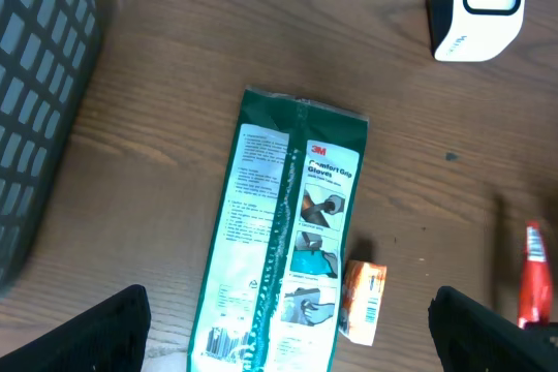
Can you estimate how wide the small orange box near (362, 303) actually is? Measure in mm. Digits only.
36
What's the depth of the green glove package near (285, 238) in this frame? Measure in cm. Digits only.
32.0
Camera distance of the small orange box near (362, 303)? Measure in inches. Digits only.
12.5
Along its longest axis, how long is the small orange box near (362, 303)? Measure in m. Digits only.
0.075
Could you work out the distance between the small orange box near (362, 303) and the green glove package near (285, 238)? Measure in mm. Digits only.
95
